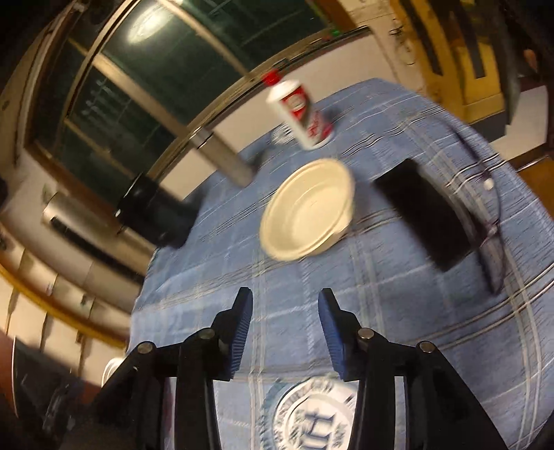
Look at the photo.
the white bowl near x=310, y=210, width
(in millimetres) Return JSON.
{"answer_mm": 142}
Find which of the white bowl near x=310, y=210 and the dark phone lies farther from the camera. Return JSON.
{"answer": "white bowl"}
